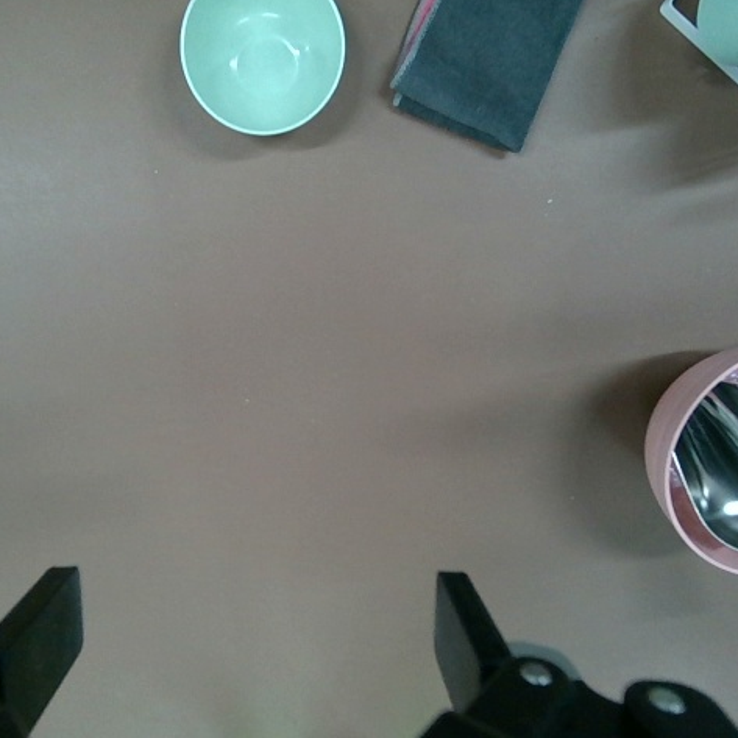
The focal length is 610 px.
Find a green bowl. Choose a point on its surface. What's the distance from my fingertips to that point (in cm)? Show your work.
Where the fingertips would meet: at (263, 585), depth ≈ 16.4 cm
Green bowl: at (262, 50), depth ≈ 47.6 cm
Ahead = object depth − fingertip depth = 47.6 − 16.4 = 31.2 cm
Right of the fingertips ≈ -2.1 cm
Down from the fingertips ≈ -31.0 cm
Straight-line distance = √(ahead² + right² + down²) = √(31.2² + (-2.1)² + (-31.0)²) = 44.0 cm
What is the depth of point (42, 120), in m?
0.50
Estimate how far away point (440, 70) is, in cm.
46.5
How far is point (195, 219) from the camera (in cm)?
51.6
